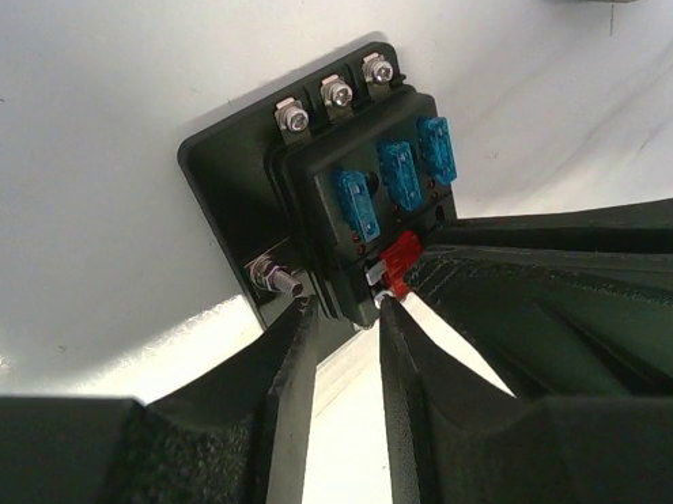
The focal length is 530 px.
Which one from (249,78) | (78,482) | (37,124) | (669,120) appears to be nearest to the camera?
(78,482)

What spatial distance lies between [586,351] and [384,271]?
0.056 m

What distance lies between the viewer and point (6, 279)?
114 millimetres

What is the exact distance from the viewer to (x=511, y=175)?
0.690 ft

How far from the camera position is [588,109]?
8.96 inches

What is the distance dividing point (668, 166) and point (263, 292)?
26.5 centimetres

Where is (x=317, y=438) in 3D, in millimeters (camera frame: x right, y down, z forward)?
(-7, 66, 192)

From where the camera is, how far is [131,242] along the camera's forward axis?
12.8 cm

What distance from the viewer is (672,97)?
0.895 feet

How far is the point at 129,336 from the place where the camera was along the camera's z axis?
13.6 cm

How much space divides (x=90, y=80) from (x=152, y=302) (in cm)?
5.5

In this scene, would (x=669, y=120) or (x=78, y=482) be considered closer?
(x=78, y=482)

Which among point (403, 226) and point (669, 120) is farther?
point (669, 120)

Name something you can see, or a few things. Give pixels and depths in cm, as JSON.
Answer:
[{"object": "red fuse", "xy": [400, 257], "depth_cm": 15.2}]

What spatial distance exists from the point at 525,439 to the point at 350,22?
0.417 ft

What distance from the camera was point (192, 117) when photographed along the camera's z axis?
126mm

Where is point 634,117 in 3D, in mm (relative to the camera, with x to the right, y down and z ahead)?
(146, -66, 255)

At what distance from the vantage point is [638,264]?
119 mm
